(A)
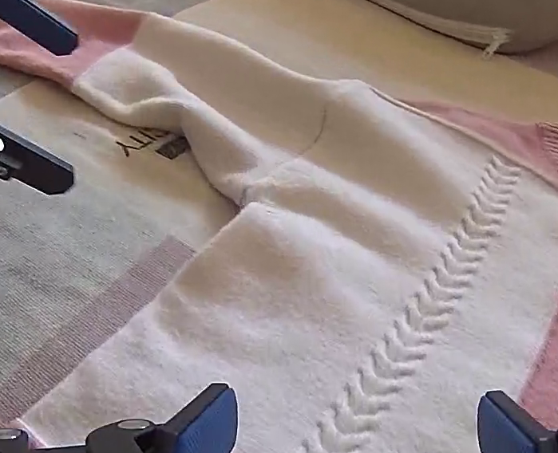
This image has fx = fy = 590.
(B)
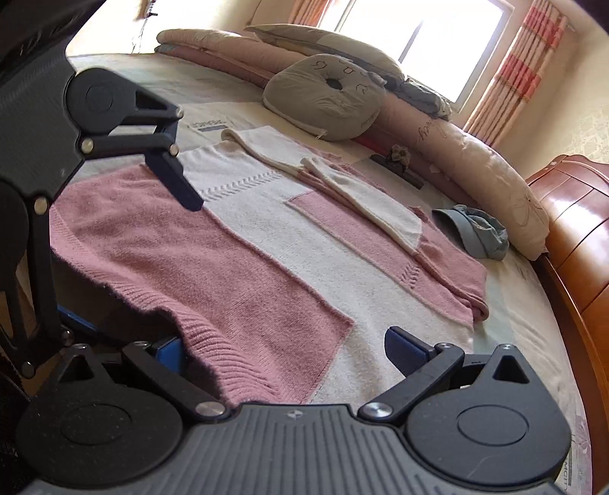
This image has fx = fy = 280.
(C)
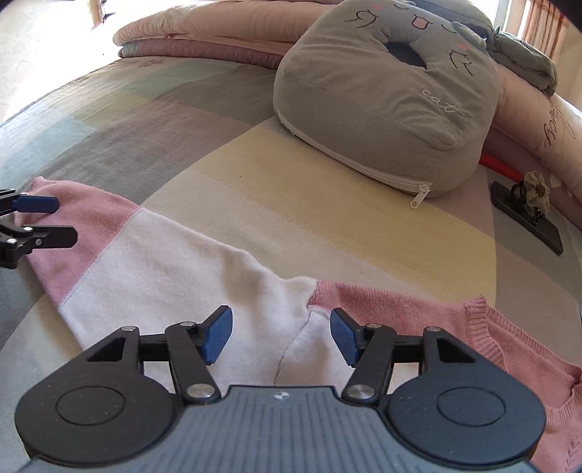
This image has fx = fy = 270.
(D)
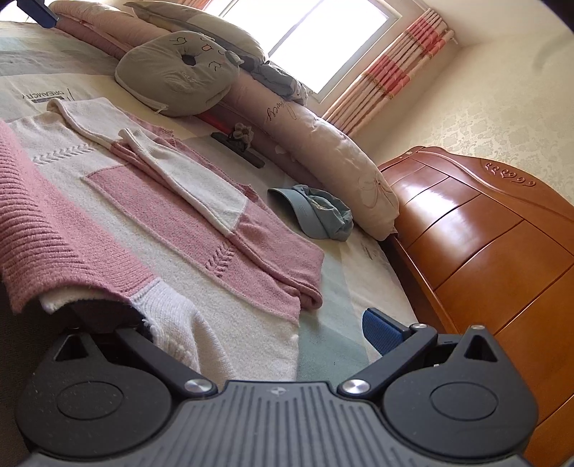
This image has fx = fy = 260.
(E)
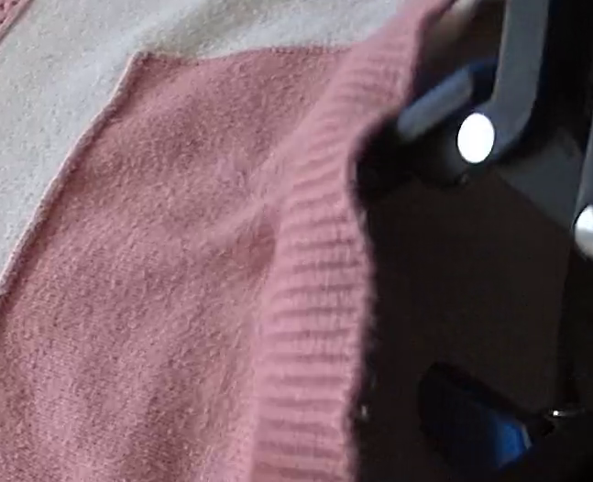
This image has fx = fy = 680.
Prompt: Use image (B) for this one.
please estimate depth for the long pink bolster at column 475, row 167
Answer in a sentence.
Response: Looking through the camera, the long pink bolster at column 475, row 167 is about 71.6 centimetres away.

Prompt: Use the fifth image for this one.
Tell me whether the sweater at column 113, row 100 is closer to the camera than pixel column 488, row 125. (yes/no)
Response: No.

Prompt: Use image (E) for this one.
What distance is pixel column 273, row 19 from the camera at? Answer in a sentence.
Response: Pixel column 273, row 19 is at a depth of 24.4 centimetres.

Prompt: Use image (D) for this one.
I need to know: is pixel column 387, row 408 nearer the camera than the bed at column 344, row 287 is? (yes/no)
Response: Yes.

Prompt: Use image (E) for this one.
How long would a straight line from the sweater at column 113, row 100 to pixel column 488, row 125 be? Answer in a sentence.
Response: Between the sweater at column 113, row 100 and pixel column 488, row 125, the distance is 16.9 centimetres.

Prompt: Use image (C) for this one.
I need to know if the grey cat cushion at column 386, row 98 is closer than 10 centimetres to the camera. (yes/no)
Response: No.

